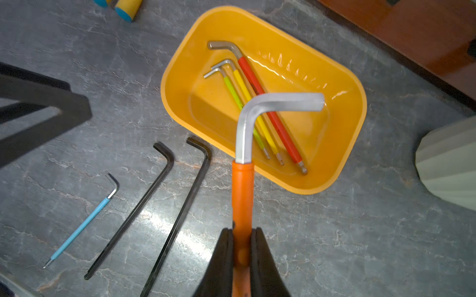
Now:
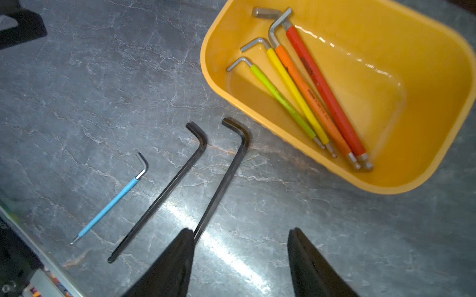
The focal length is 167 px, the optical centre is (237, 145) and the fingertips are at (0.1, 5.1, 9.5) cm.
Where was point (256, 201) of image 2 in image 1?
[220, 207]
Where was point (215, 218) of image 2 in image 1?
[185, 225]
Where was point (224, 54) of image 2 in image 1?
[185, 81]
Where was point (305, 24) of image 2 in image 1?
[253, 54]
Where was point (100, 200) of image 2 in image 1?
[71, 222]
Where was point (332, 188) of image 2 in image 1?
[280, 189]
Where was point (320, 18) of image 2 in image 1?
[264, 51]
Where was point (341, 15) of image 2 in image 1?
[277, 52]
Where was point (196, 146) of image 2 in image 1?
[164, 163]
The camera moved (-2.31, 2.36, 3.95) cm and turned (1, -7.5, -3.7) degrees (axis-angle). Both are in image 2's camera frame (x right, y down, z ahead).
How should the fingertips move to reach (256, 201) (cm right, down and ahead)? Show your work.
Same point in image 1: (220, 207)
Lens distortion: small
Corrected for the turn = (220, 207) rotated by (-1, 7.5, 3.7) degrees = (238, 209)
Shift in x = 238 - 256 = -18 px
Pixels from centre = 238 - 237 = 1 px
Depth = (focal length · move right - pixels from centre · move ahead) / shift = (167 · (-2.31) - 1 · 3.95) / (-18) = (-385.77 - 3.95) / (-18) = -389.72 / (-18) = 21.7 cm
Right of the camera ≈ 2.4 cm
Down from the camera ≈ 6.8 cm
From the fingertips = (right, down, depth) - fingertips = (2.4, 6.8, 21.7) - (0.1, 5.1, 9.5) = (2.3, 1.7, 12.2) cm
Between the fingers? no
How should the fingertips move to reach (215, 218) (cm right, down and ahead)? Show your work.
Same point in image 1: (185, 225)
Lens distortion: small
Corrected for the turn = (185, 225) rotated by (-1, 7.5, 3.7) degrees = (203, 223)
Shift in x = 203 - 215 = -12 px
Pixels from centre = 203 - 237 = -34 px
Depth = (focal length · move right - pixels from centre · move ahead) / shift = (167 · (-2.31) - (-34) · 3.95) / (-12) = (-385.77 - (-134.3)) / (-12) = -251.47 / (-12) = 21.0 cm
Right of the camera ≈ -2.8 cm
Down from the camera ≈ 8.5 cm
From the fingertips = (right, down, depth) - fingertips = (-2.8, 8.5, 21.0) - (0.1, 5.1, 9.5) = (-2.9, 3.4, 11.5) cm
Between the fingers? no
